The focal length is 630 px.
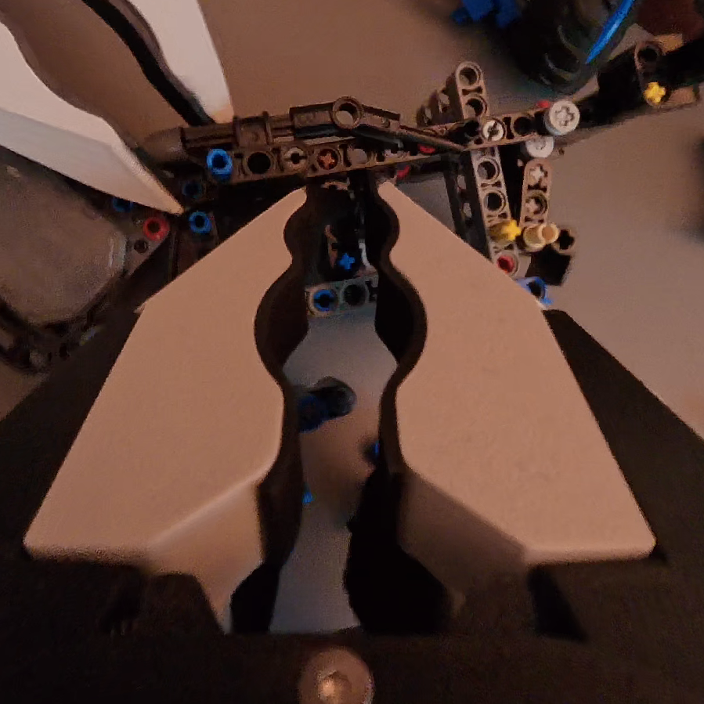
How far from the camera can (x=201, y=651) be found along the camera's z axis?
56mm

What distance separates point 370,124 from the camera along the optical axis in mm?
134

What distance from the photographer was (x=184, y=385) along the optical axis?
3.28 inches

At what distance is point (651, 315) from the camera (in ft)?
0.69

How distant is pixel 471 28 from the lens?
22.9 cm

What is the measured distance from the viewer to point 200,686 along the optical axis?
54 millimetres

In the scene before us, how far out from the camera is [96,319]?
0.14m
